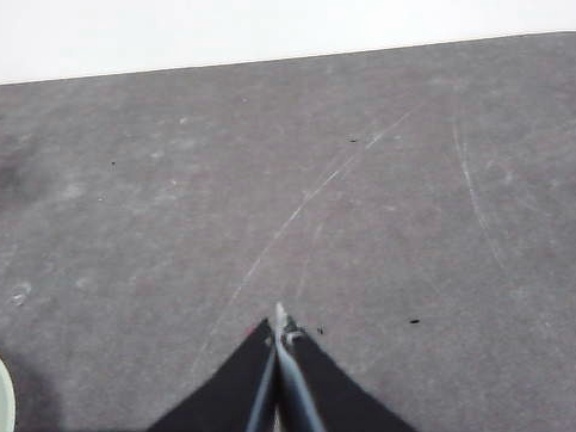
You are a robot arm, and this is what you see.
For my depth test, please say which of the spot at pixel (x=549, y=144) and the spot at pixel (x=363, y=308) is the farther object.
spot at pixel (x=549, y=144)
Need the farther of the spot at pixel (x=208, y=420) and the spot at pixel (x=302, y=300) from the camera.
spot at pixel (x=302, y=300)
In this picture, how far from the camera is the spot at pixel (x=148, y=37) in centimeters?
72.6
is the spot at pixel (x=375, y=195) closer than 74 cm to the camera
(yes/no)
yes
Quick one: depth of the spot at pixel (x=313, y=170) in centimeters?
46.2
Between the spot at pixel (x=208, y=420) and the spot at pixel (x=148, y=37), what's the distance in centimeters?
72.1
